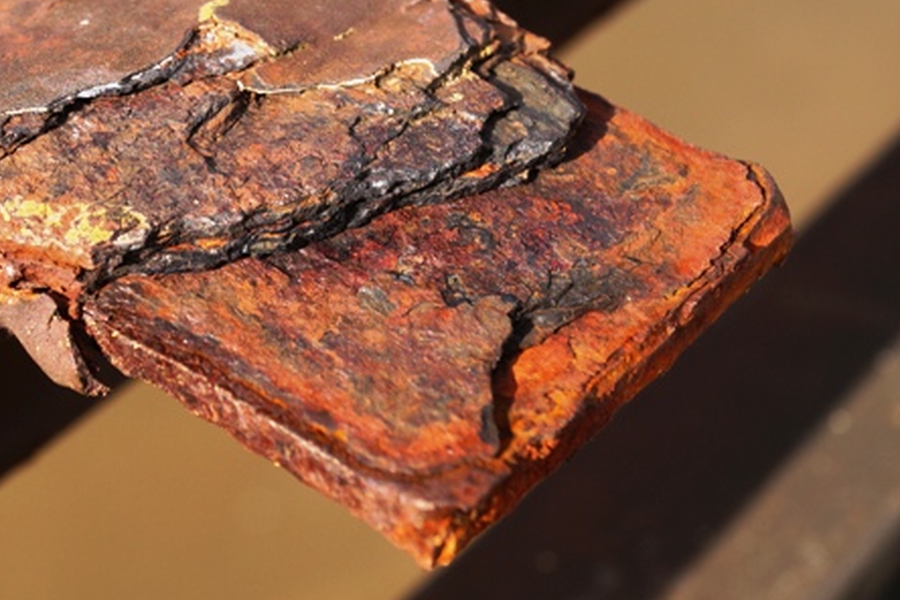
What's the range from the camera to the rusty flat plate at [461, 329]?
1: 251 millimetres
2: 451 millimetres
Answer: 1
